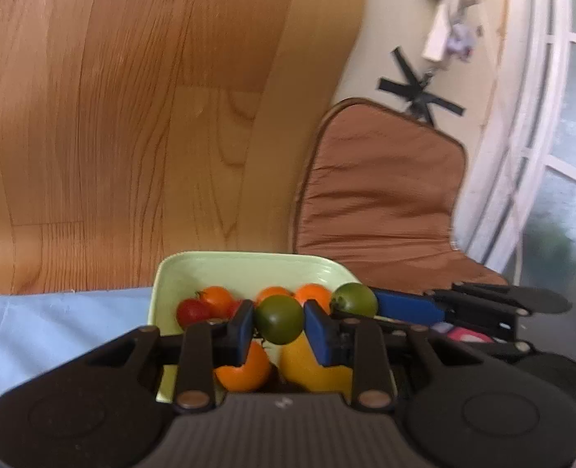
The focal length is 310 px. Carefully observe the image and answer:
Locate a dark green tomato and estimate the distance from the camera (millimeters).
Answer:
(279, 320), 146 millimeters

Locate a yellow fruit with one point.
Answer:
(313, 365)

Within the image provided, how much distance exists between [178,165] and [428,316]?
269 mm

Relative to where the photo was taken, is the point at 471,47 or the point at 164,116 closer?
the point at 164,116

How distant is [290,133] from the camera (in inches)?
13.46

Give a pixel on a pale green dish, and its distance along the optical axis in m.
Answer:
(202, 266), 0.275 m

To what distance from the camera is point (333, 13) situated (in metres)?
0.263

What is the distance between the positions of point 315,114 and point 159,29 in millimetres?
199

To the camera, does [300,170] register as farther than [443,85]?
No

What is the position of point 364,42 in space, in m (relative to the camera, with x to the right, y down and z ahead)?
(0.098, -0.243, 0.328)

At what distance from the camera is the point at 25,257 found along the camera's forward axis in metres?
0.242

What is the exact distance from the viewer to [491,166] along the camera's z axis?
543 mm

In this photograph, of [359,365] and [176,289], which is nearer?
[359,365]

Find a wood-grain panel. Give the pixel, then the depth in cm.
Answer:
(111, 118), 23.8 cm

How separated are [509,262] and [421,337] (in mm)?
593

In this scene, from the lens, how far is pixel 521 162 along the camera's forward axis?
1.620ft

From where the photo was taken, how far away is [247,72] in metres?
0.272

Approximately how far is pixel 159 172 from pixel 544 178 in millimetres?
659

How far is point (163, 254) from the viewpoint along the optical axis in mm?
331

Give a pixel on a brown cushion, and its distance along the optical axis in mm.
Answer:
[379,188], 424 mm

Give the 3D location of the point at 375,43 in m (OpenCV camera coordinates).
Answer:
(0.115, -0.248, 0.336)

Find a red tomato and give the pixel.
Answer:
(192,311)

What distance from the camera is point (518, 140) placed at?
498 millimetres
